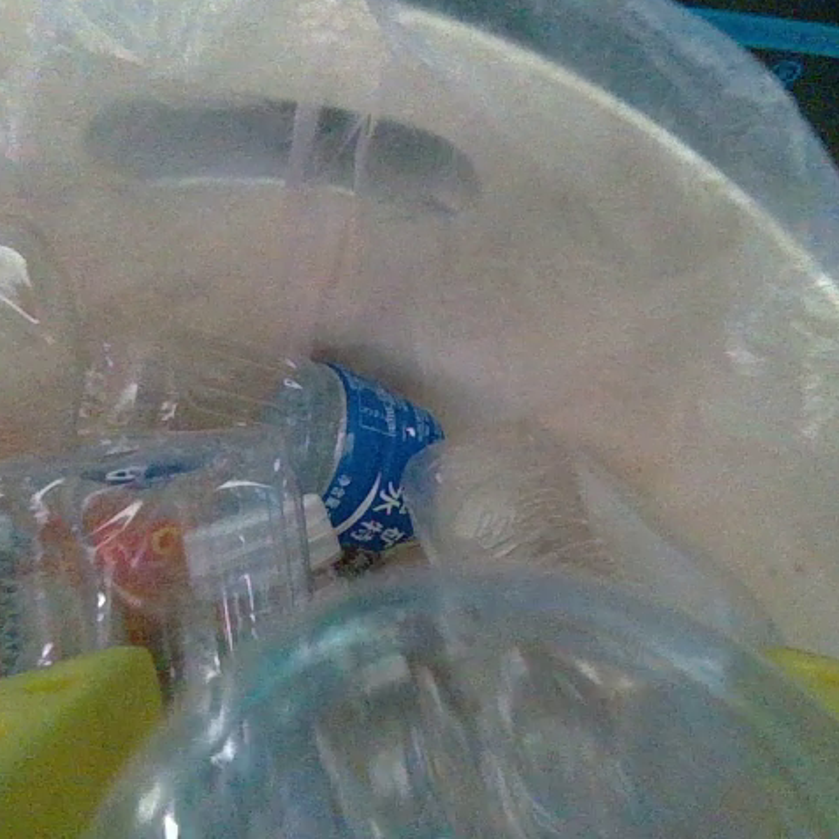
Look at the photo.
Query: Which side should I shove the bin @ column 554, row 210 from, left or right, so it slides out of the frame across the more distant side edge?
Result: right
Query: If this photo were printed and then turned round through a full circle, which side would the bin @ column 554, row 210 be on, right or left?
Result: right
